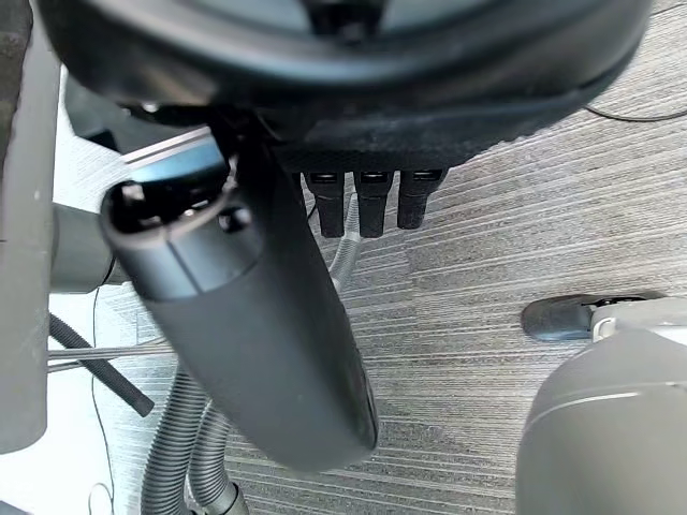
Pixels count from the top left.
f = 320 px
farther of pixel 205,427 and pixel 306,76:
pixel 205,427
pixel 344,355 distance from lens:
78 millimeters
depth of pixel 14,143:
163 millimeters
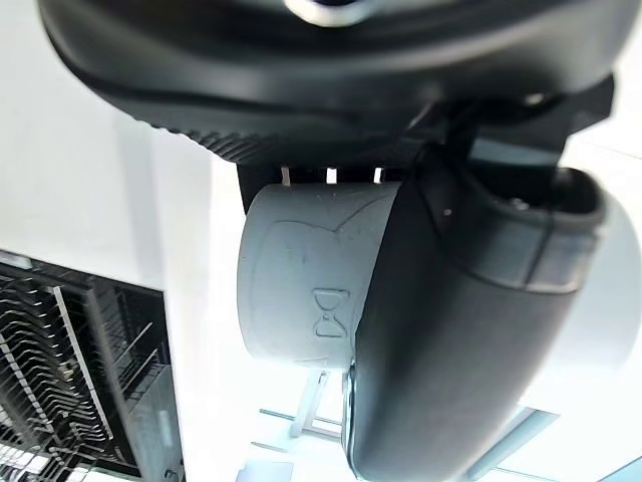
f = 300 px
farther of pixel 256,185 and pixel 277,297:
pixel 256,185
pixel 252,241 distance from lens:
88 millimeters
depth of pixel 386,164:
81 millimeters
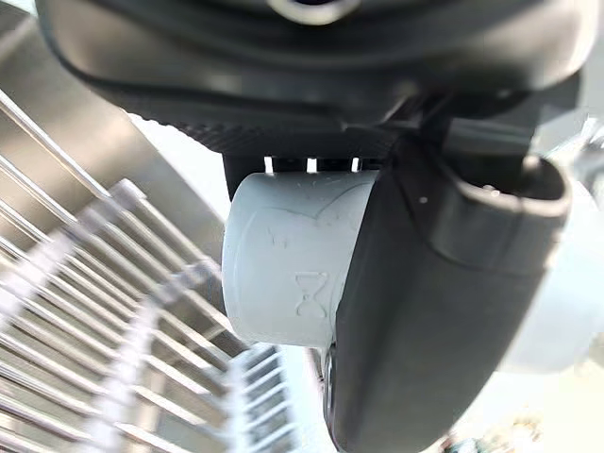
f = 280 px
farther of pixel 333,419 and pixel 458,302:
pixel 333,419
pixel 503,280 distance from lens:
47 millimeters
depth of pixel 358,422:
66 millimeters
